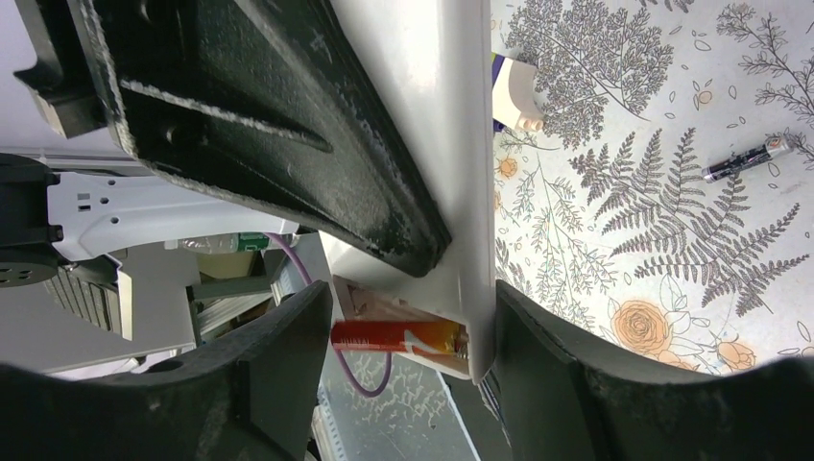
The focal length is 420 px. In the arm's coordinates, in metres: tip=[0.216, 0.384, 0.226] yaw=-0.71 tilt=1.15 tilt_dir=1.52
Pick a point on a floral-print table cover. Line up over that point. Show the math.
Floral-print table cover: pixel (657, 254)
Spot straight below the gripper: (408, 286)
Error right in the image: about -0.010 m, after correcting for the viewing angle (in raw pixels, the point is right of the landing spot)
Error up in the image: about -0.005 m, after correcting for the viewing angle (in raw pixels, the point is above the landing spot)
Image right, in the arm's axes = (cos(yaw), sin(yaw)) = (cos(-0.71), sin(-0.71)) = (0.758, -0.652)
Image up, in the arm's axes = (-sin(yaw), cos(yaw)) = (0.652, 0.758)
Move = error right * image right + error up * image up = -0.010 * (0.758, -0.652) + (-0.005) * (0.652, 0.758) = (-0.011, 0.003) m
Target = tip + move = (0.216, 0.384) + (-0.011, 0.003) = (0.205, 0.387) m
Distance to move = sqrt((-0.011)^2 + 0.003^2) = 0.011 m
Lined up before moving (within 0.02 m)? 0.011 < 0.02, so yes
